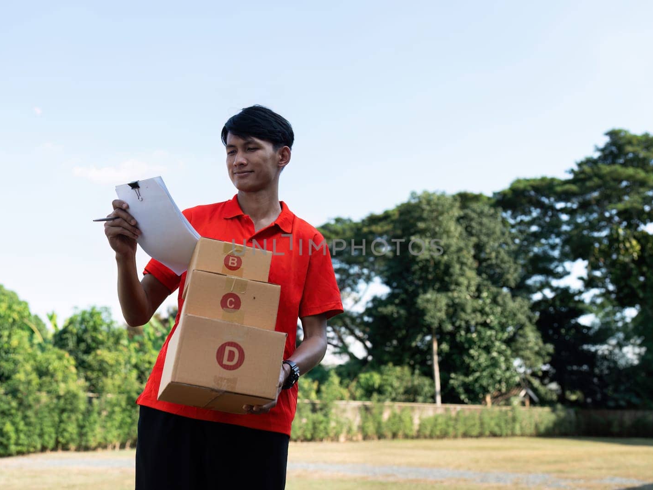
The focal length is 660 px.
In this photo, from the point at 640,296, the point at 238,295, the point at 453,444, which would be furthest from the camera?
the point at 640,296

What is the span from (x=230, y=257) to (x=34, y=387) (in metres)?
11.4

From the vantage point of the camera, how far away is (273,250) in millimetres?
1807

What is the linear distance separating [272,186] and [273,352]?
606 millimetres

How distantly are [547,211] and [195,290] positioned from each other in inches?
1169

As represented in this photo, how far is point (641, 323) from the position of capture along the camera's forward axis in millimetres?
26259

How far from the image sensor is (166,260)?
1784 millimetres

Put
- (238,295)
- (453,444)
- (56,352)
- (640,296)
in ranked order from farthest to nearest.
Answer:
(640,296) > (453,444) > (56,352) > (238,295)

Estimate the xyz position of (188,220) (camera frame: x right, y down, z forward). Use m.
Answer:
(-0.39, -0.07, 1.87)

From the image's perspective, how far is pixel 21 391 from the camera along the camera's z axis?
1140 cm

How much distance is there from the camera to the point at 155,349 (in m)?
15.8

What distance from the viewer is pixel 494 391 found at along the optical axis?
2479cm

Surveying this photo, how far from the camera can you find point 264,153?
1.85 m

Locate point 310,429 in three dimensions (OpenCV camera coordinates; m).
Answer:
(-0.42, 4.78, 17.05)

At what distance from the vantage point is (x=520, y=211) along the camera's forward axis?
29.9 m

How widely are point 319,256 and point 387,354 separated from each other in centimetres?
2302

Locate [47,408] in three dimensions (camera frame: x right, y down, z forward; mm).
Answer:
(-4961, 2909, 11729)

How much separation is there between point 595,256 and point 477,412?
913 cm

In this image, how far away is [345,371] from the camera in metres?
25.6

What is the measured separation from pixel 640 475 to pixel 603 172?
19196 millimetres

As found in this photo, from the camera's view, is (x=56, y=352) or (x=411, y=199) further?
(x=411, y=199)

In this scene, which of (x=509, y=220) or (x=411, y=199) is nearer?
(x=411, y=199)

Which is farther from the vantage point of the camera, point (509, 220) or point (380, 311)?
point (509, 220)
